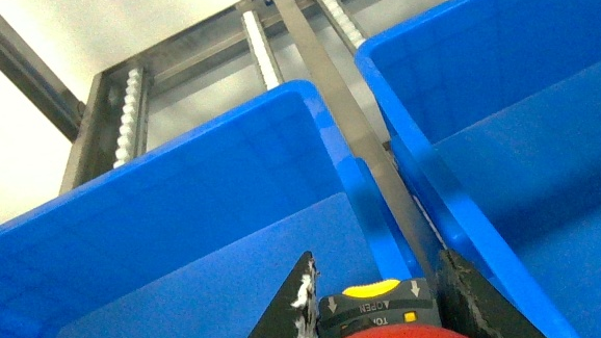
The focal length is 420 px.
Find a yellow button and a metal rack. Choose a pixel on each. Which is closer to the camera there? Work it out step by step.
Yellow button: at (380, 288), depth ≈ 9.2 cm
Metal rack: at (107, 129), depth ≈ 84.1 cm
Compare the depths: 9.2 < 84.1
Closer to the camera: yellow button
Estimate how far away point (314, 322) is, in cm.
8.4
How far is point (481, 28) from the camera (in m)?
0.396
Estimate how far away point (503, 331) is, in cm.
6.8
